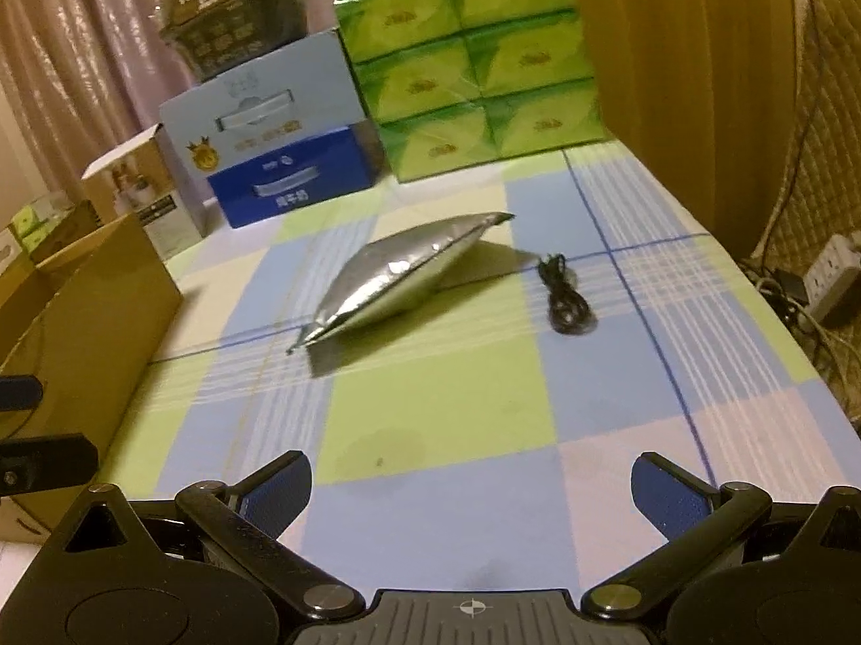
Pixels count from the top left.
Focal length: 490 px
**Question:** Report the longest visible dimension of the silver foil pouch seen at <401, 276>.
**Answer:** About 0.164 metres.

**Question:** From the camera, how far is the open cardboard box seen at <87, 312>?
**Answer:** About 0.345 metres.

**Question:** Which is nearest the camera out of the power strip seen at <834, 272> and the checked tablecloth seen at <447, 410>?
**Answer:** The checked tablecloth.

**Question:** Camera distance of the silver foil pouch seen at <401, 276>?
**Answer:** About 0.344 metres.

